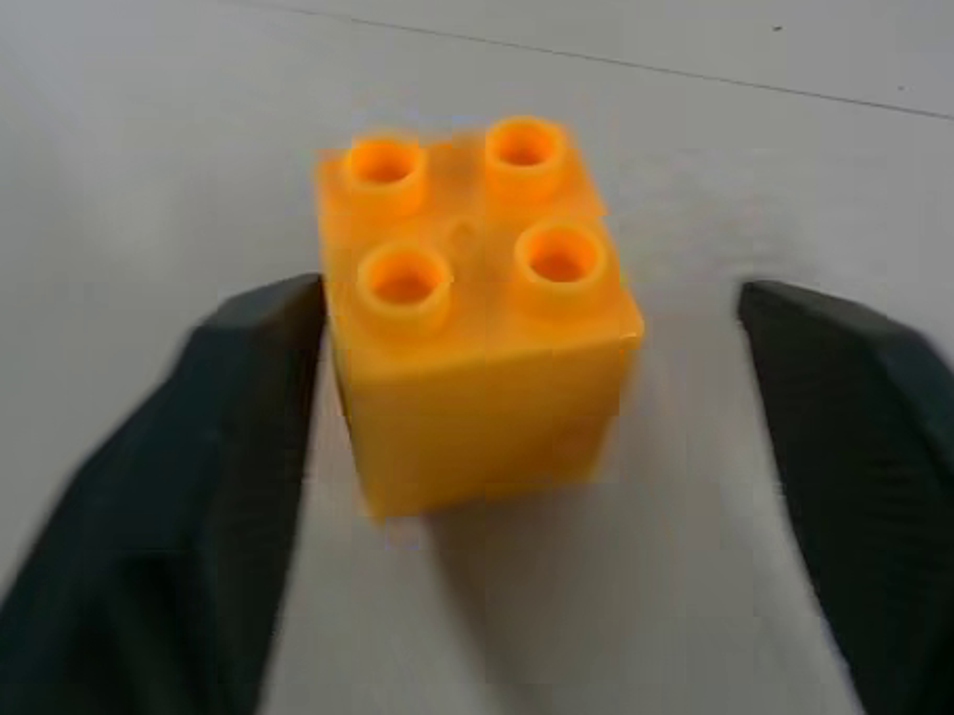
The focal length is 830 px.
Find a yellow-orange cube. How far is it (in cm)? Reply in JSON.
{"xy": [473, 312], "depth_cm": 8.6}
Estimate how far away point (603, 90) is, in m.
0.163
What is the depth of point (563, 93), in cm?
16.2
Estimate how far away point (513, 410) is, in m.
0.090
